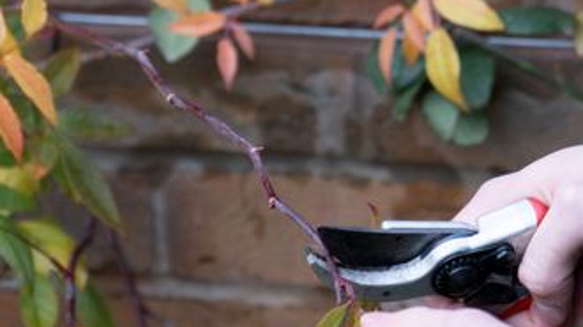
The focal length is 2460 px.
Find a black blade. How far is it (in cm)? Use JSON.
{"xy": [377, 244], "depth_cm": 103.1}
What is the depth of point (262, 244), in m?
1.332
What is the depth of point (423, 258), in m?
1.036
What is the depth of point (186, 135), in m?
1.324
